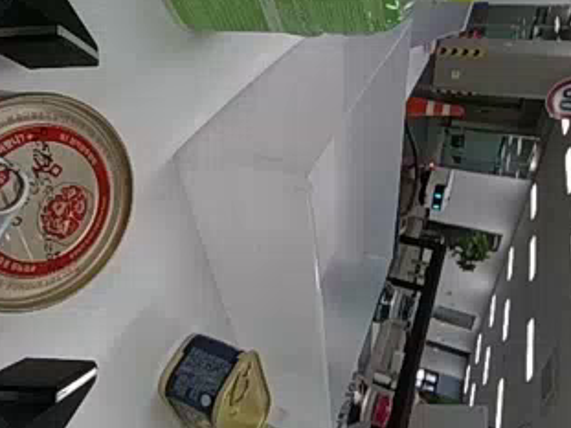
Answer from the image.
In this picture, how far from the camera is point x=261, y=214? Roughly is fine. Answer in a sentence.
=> The estimated depth of point x=261, y=214 from the camera is 244mm.
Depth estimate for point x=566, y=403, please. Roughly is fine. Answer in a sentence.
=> Point x=566, y=403 appears at a camera distance of 5090mm.
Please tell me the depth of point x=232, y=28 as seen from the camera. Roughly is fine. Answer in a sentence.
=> Relative to the camera, point x=232, y=28 sits at a depth of 224mm.
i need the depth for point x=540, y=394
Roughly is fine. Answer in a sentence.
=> Point x=540, y=394 sits 6184mm from the camera.
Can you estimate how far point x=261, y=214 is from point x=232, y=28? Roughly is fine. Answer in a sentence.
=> Taking depth into account, point x=232, y=28 and point x=261, y=214 are 108mm apart.
